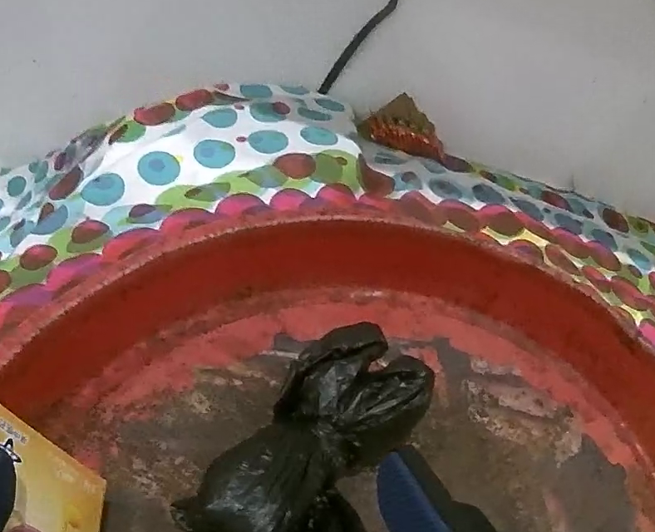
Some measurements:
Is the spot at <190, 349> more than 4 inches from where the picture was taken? yes
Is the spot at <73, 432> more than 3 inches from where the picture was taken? yes
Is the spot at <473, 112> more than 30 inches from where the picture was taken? no
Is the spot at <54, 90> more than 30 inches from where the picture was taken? no
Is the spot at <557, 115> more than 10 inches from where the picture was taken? yes
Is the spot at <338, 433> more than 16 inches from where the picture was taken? no
